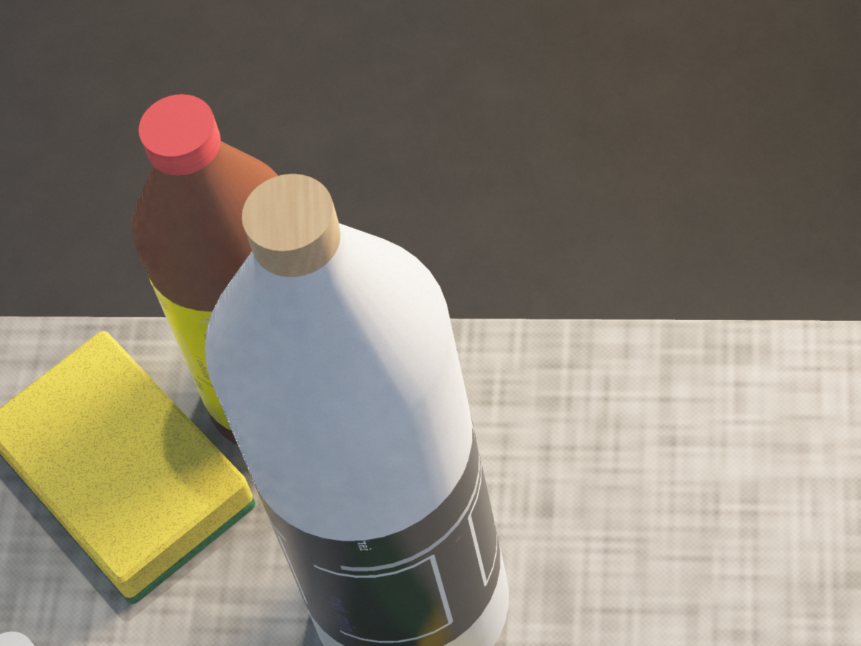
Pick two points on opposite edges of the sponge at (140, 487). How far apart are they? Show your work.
Real size ≈ 11.5 cm
Edges: (43, 375), (197, 552)
Size in the image = √((197 − 43)² + (552 − 375)²) = 235 px
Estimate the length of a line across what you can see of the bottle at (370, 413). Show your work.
Real size ≈ 8.6 cm
Edges: (238, 443), (466, 392)
Size in the image = √((466 − 238)² + (443 − 392)²) = 234 px
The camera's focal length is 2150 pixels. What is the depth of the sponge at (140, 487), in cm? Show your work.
Depth = focal length × real size ÷ size in the image = 2150 × 11.5 ÷ 235 = 105.2 cm
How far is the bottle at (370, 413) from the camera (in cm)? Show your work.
Depth = focal length × real size ÷ size in the image = 2150 × 8.6 ÷ 234 = 79.0 cm
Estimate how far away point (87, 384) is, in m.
1.011
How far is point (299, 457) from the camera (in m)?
0.754
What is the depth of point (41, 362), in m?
1.052
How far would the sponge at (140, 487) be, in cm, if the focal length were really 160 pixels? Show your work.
Depth = focal length × real size ÷ size in the image = 160 × 11.5 ÷ 235 = 7.8 cm
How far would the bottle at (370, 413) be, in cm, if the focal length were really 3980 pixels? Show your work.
Depth = focal length × real size ÷ size in the image = 3980 × 8.6 ÷ 234 = 146.3 cm
